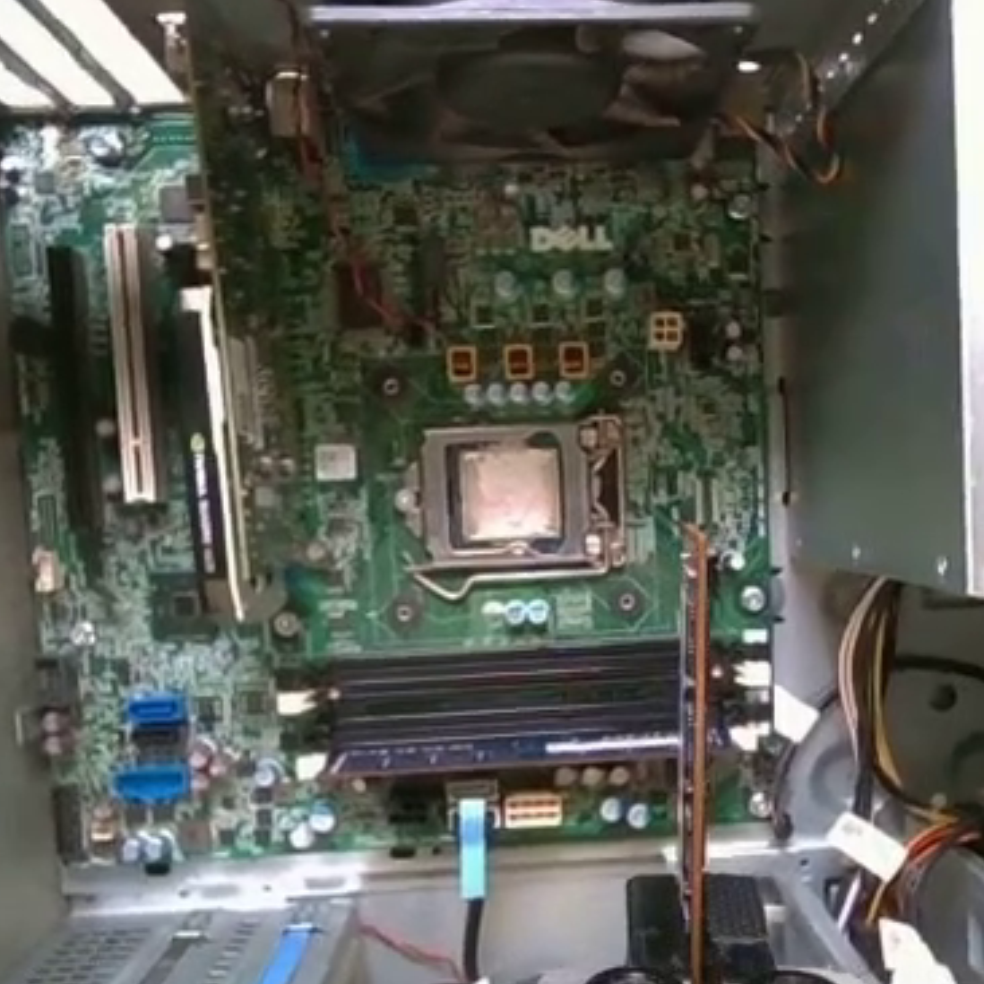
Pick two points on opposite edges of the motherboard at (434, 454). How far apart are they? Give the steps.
Real span ≈ 24.3 cm
Opposite edges: (27, 473), (765, 440)
Apparent span = √((765 - 27)² + (473 - 440)²) = 739 px
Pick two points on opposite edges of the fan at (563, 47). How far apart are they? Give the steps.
Real span ≈ 8.7 cm
Opposite edges: (323, 47), (743, 47)
Apparent span = 743 - 323 = 420 px
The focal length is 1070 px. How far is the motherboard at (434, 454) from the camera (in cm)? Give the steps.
Distance = focal length × real span / apparent span = 1070 × 24.3 / 739 = 35.2 cm
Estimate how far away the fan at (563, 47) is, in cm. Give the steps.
Distance = focal length × real span / apparent span = 1070 × 8.7 / 420 = 22.2 cm
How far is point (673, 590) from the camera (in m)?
0.363
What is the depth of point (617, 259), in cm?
35.2
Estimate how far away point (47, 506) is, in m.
0.344
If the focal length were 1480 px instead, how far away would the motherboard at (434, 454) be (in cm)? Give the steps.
Distance = focal length × real span / apparent span = 1480 × 24.3 / 739 = 48.7 cm
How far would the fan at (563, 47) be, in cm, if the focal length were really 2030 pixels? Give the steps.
Distance = focal length × real span / apparent span = 2030 × 8.7 / 420 = 42.0 cm
